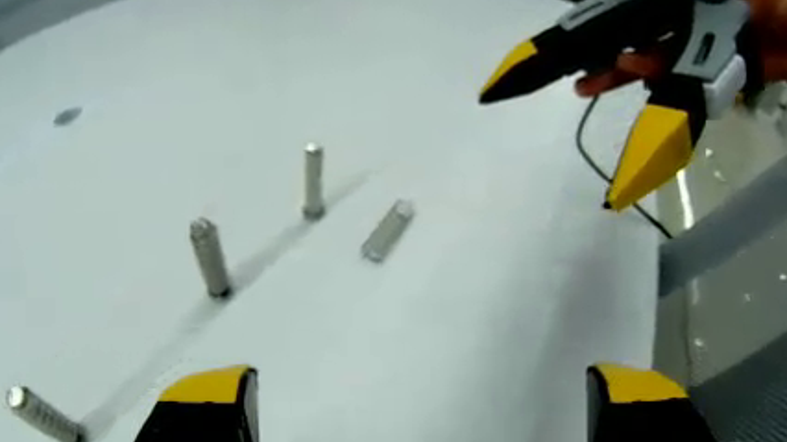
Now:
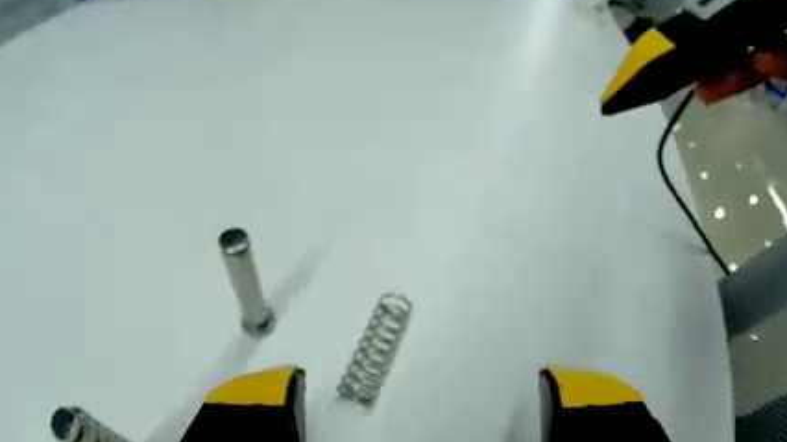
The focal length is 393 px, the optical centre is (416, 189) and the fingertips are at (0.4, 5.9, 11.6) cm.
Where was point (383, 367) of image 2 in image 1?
[390, 244]
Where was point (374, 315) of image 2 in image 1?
[388, 213]
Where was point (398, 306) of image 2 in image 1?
[405, 210]
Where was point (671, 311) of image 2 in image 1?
[609, 259]
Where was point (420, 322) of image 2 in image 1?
[419, 224]
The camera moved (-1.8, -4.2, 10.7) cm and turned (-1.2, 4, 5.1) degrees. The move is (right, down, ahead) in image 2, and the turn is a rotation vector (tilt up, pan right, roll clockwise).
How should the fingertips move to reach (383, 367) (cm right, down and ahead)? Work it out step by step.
Same point in image 1: (390, 244)
Lens distortion: too large to triangulate
Depth by eye ≈ 15.5 cm
Right of the camera ≈ -1.4 cm
Down from the camera ≈ 7.6 cm
Offset = (right, down, depth) − fingertips = (-1.4, 7.6, 15.5) − (0.4, 5.9, 11.6) = (-1.8, 1.7, 3.9) cm
Between the fingers? no
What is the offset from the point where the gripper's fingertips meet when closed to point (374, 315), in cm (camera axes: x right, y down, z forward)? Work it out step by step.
Same point in image 1: (388, 213)
Lens distortion: small
Without the rotation = (388, 213) rotated by (1.2, -4, -5.1) degrees = (362, 209)
Parallax in y = 209 − 315 = -106 px
Pixels from centre = 209 − 189 = 20 px
Depth = (focal length × move down − pixels from centre × move ahead) / parallax = (393 × (-4.2) − 20 × 10.7) / (-106) = (-1650.6 − 214) / (-106) = -1864.6 / (-106) = 17.6 cm
Right of the camera ≈ -2.0 cm
Down from the camera ≈ 5.8 cm
Offset = (right, down, depth) − fingertips = (-2.0, 5.8, 17.6) − (0.4, 5.9, 11.6) = (-2.4, -0.1, 6.0) cm
Between the fingers? no
